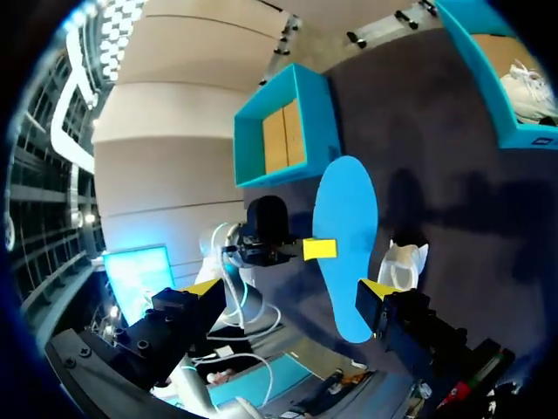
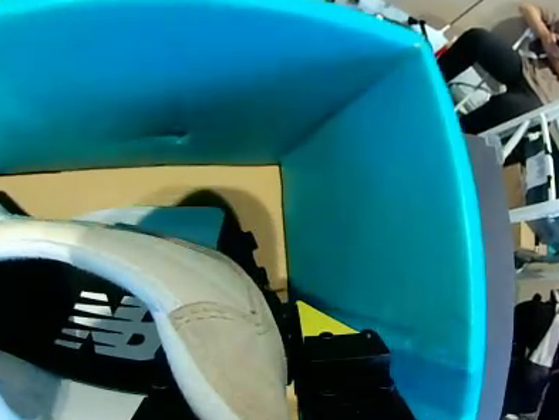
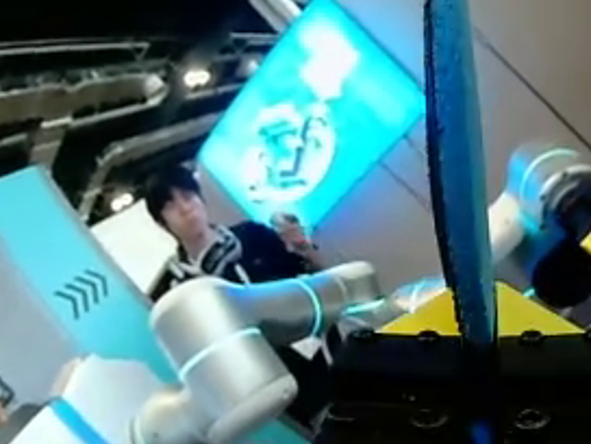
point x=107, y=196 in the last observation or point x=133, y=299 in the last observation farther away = point x=107, y=196 in the last observation
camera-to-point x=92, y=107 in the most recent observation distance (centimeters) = 651
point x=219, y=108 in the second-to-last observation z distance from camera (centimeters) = 11
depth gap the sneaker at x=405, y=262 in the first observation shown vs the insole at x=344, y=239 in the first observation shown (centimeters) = 5
